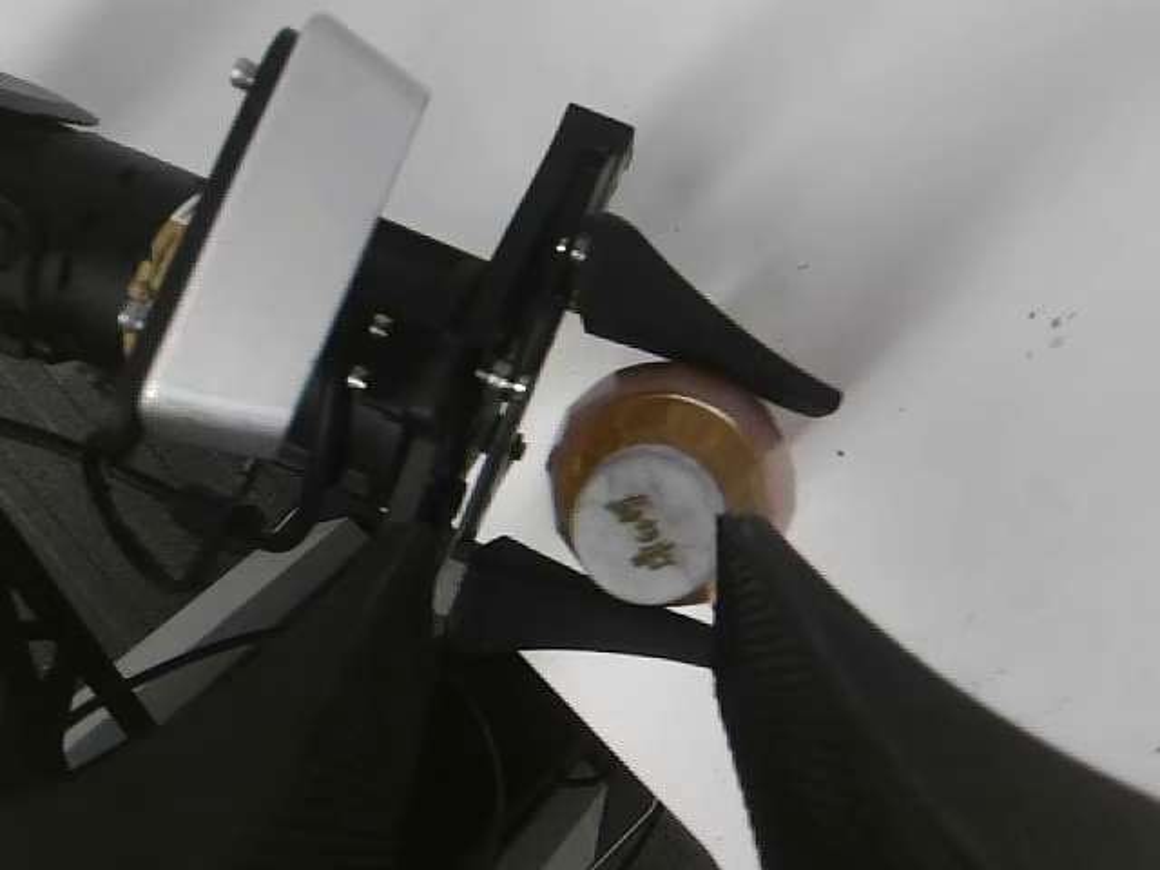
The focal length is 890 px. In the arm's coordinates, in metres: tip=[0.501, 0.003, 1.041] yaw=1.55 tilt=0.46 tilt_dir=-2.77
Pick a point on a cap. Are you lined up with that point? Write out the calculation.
Cap: pixel (647, 528)
Going straight down, the gripper lands at: (619, 531)
Offset right in the image ≈ 0.006 m
Offset up in the image ≈ 0.000 m
Image right, in the arm's axes = (cos(yaw), sin(yaw)) = (cos(1.55), sin(1.55)) = (0.021, 1.000)
Image up, in the arm's axes = (-sin(yaw), cos(yaw)) = (-1.000, 0.021)
Move = offset right · image right + offset up · image up = 0.006 · (0.021, 1.000) + 0.000 · (-1.000, 0.021) = (0.000, 0.006) m
Goal = tip + move = (0.501, 0.003) + (0.000, 0.006) = (0.501, 0.009) m
Length of the move = √(0.000² + 0.006²) = 0.006 m
Lined up (within 0.02 m)? 0.006 < 0.02, so yes
